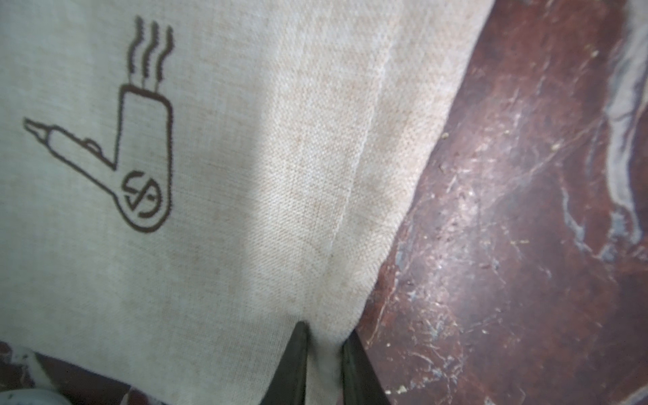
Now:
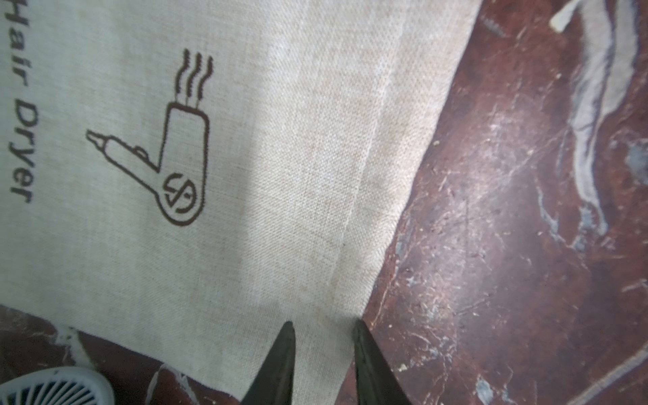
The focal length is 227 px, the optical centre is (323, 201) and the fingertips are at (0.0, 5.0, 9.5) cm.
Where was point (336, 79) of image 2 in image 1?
[325, 56]
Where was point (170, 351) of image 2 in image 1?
[138, 373]
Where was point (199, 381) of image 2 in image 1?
out of view
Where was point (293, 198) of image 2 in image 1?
[277, 199]
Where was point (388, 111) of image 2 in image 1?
[387, 95]
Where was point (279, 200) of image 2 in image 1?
[260, 203]
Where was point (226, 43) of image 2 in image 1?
[189, 10]
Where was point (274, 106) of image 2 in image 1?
[251, 90]
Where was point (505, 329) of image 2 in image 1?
[518, 348]
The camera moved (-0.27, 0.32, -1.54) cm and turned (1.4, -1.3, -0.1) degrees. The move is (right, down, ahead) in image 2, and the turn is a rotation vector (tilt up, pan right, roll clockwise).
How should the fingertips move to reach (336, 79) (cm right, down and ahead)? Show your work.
Match in image 1: (325, 56)
Lens distortion: small, but non-square pixels can throw off triangulation
Depth by eye ≈ 8.9 cm
Right of the camera ≈ 0.5 cm
Down from the camera ≈ -4.5 cm
Offset = (right, down, depth) − fingertips = (0.5, -4.5, 8.9) − (0.0, 5.0, 9.5) = (0.5, -9.5, -0.6) cm
Is that point where the fingertips would close? no
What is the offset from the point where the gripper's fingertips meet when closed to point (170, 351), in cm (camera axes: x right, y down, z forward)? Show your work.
Match in image 1: (138, 373)
Lens distortion: small
Corrected for the turn = (138, 373) rotated by (-1.4, 1.3, 0.1) degrees = (143, 378)
Shift in x = 143 − 170 = -27 px
Pixels from centre = 143 − 323 = -180 px
Depth = (focal length × move right − pixels from centre × move ahead) / shift = (227 × (-0.27) − (-180) × (-1.54)) / (-27) = (-61.29 − 277.2) / (-27) = -338.49 / (-27) = 12.5 cm
Right of the camera ≈ -8.4 cm
Down from the camera ≈ 7.7 cm
Offset = (right, down, depth) − fingertips = (-8.4, 7.7, 12.5) − (0.0, 5.0, 9.5) = (-8.4, 2.7, 3.0) cm
Is that point where the fingertips would close? no
